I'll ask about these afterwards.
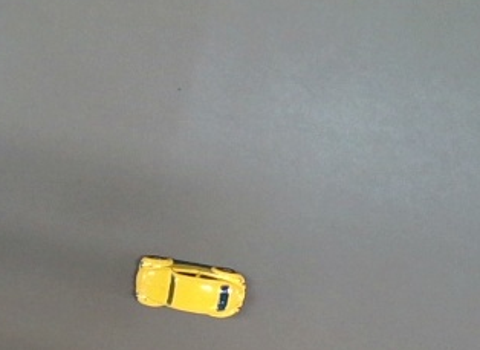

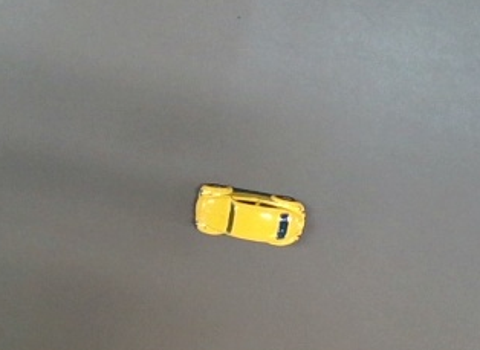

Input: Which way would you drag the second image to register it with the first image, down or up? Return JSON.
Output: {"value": "down"}
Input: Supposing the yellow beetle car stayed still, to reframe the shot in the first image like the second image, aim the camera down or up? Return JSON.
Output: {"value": "down"}
